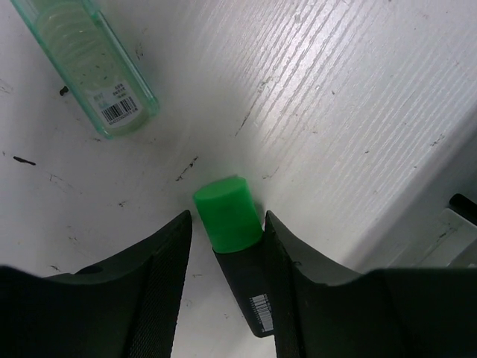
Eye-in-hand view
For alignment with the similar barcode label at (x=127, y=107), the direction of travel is left.
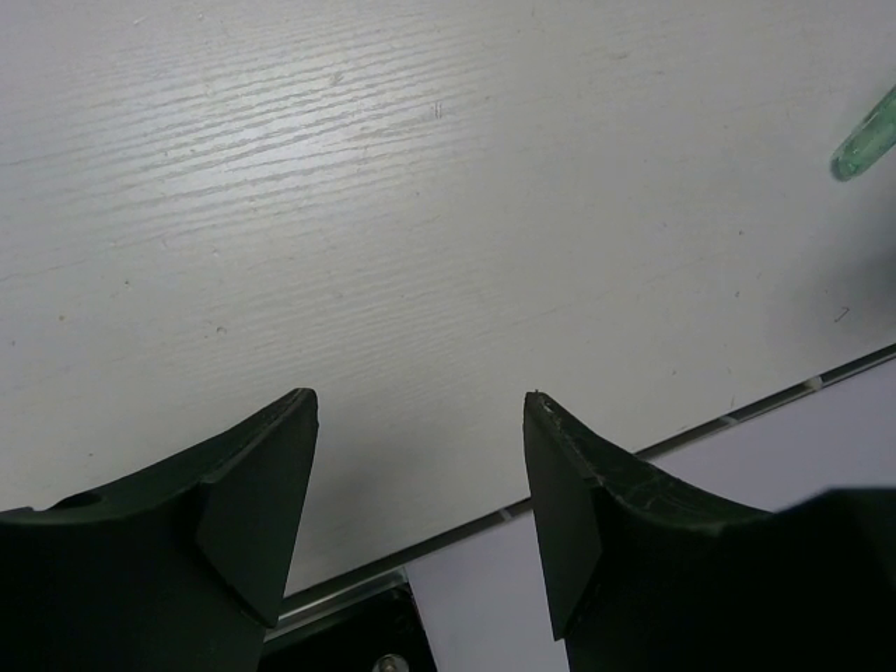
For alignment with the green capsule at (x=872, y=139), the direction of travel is right.
